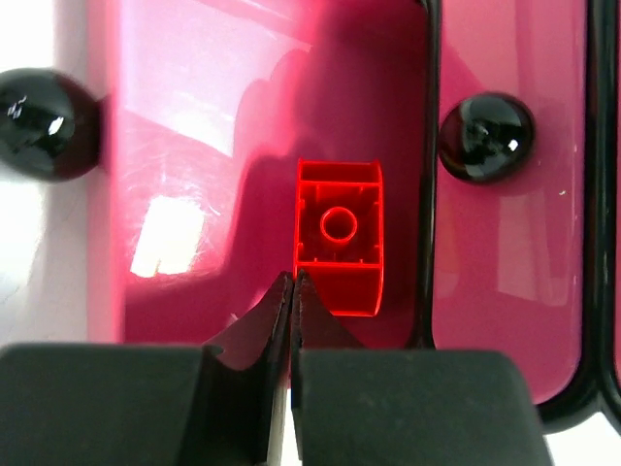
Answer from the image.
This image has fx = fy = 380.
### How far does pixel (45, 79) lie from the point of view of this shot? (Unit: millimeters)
I'd say 97mm.

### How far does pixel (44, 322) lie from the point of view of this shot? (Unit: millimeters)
I'd say 122mm.

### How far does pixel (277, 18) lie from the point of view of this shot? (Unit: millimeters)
I'd say 169mm.

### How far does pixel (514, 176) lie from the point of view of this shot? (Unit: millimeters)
I'd say 127mm.

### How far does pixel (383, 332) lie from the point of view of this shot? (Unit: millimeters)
I'd say 173mm.

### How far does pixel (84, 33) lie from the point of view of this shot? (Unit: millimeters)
I'd say 130mm.

